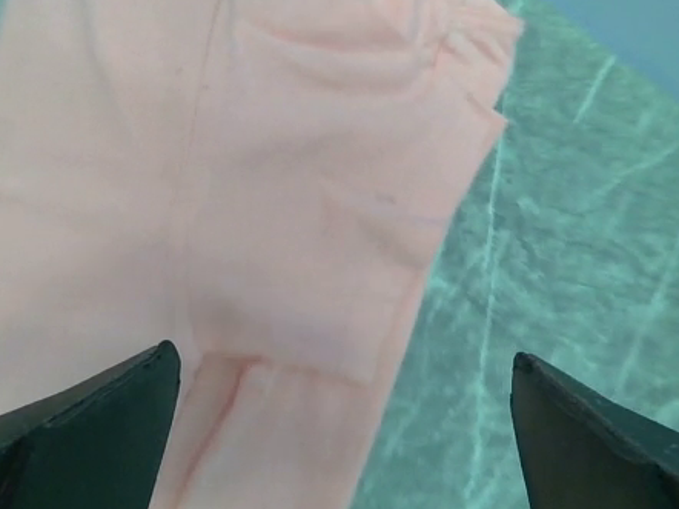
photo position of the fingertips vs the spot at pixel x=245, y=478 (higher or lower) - higher
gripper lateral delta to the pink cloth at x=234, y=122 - left 6 centimeters
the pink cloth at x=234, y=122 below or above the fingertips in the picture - above
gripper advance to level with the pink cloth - 17 centimeters
